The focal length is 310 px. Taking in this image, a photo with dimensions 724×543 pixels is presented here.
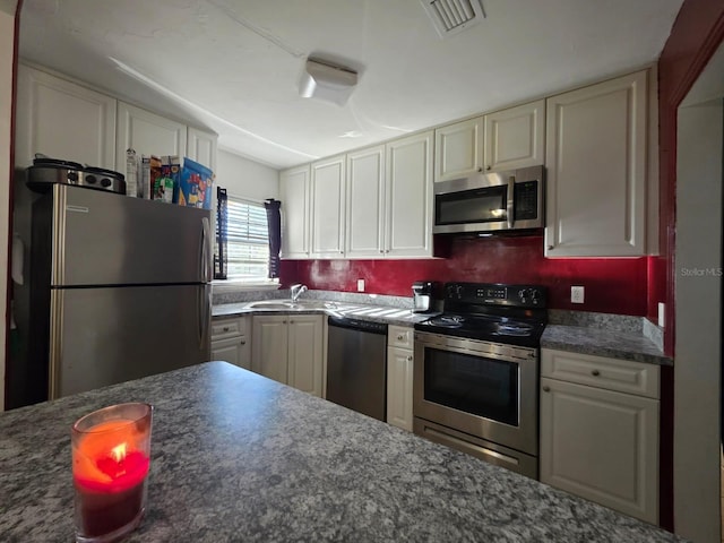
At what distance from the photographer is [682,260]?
1.36 m

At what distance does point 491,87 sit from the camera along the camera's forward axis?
1.96 meters

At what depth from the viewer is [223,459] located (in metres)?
0.58

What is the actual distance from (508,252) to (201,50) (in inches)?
94.2

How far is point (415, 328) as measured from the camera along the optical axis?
2.19 meters

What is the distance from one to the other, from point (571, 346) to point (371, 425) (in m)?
1.44

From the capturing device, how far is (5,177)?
4.55 feet

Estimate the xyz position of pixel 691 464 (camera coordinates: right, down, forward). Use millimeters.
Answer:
(1427, 834, 1335)

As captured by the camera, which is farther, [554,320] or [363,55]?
[554,320]

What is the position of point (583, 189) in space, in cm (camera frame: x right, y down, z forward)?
(137, -51, 191)

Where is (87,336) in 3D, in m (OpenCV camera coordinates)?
(-1.39, 0.33, 1.57)

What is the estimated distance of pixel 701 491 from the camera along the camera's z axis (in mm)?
1313

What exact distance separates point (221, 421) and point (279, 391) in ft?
0.66

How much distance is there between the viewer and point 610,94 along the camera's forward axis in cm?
184

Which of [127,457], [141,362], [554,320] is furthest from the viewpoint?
[554,320]

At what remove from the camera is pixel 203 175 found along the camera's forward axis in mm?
2248

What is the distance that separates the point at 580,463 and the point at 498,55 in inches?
87.1

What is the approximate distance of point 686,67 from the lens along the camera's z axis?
1.27 meters

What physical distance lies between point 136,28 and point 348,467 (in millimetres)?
2140

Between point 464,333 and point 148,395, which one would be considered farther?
point 464,333

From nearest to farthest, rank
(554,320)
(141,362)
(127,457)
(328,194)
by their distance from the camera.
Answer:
(127,457) → (141,362) → (554,320) → (328,194)

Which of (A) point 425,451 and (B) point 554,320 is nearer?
(A) point 425,451

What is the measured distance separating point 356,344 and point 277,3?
2.14m
